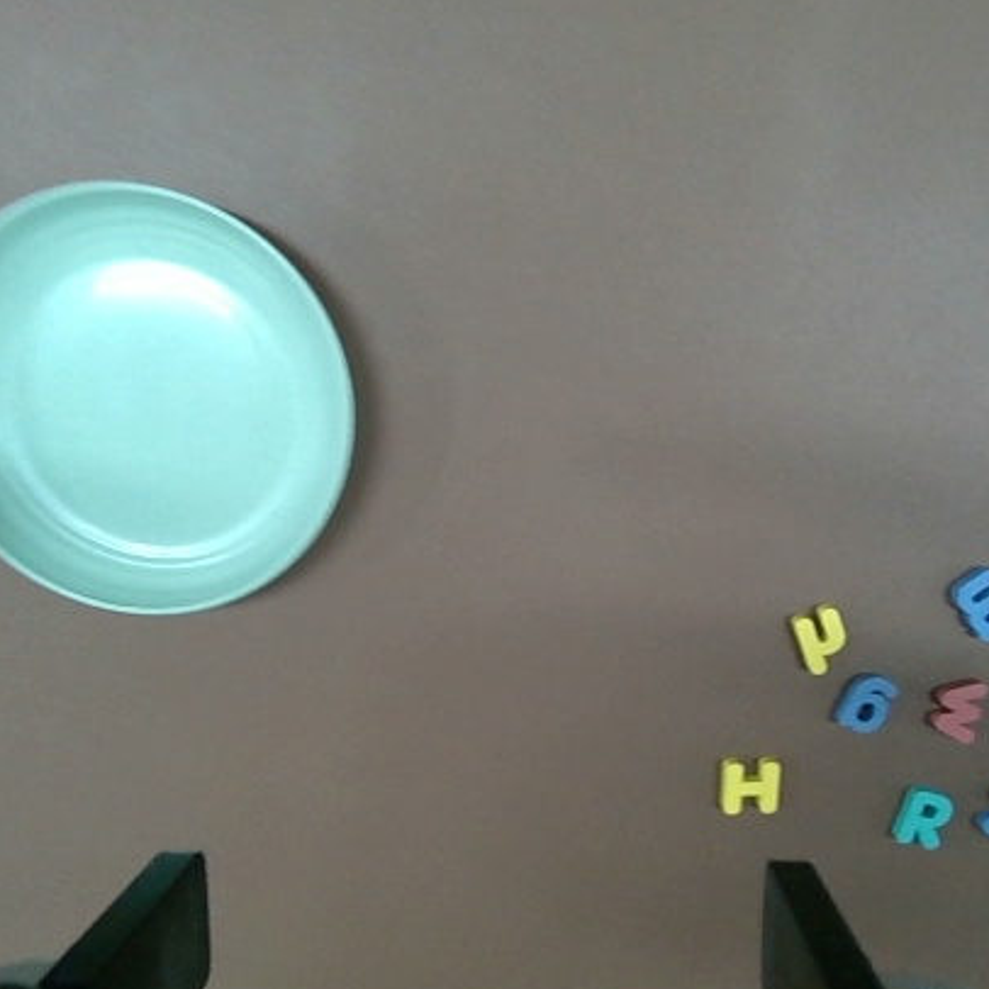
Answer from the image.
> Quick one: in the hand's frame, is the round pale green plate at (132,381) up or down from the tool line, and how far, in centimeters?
up by 11.7 centimeters
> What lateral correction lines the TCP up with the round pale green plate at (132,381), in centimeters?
left by 19.0 centimeters
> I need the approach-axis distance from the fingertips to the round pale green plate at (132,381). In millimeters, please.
roughly 298 millimeters
